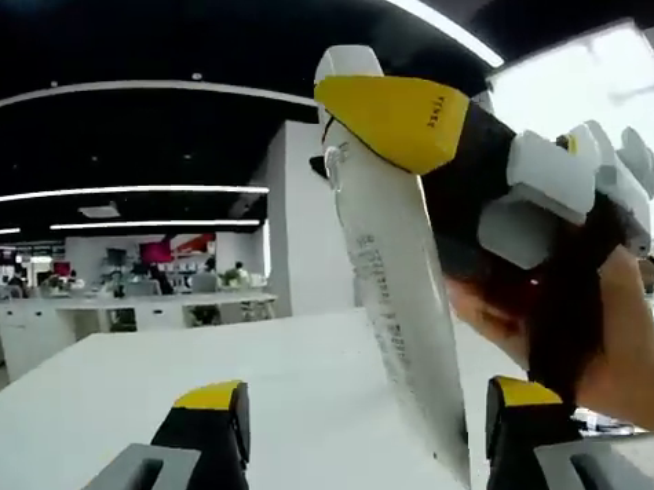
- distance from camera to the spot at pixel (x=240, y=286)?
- It's 490.0 cm away.
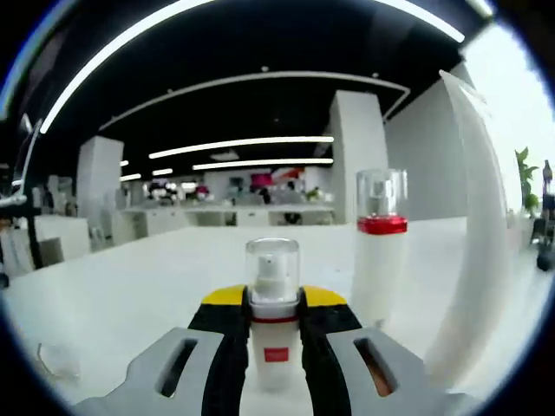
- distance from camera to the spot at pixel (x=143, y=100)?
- It's 227.4 cm away.
